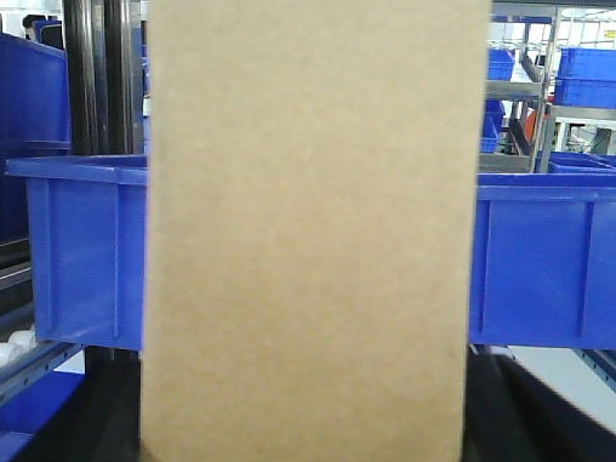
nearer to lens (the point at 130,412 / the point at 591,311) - The point at 130,412.
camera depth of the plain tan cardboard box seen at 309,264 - 8 cm.
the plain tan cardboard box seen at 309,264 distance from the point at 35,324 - 58 cm.
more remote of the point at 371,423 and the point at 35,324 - The point at 35,324.
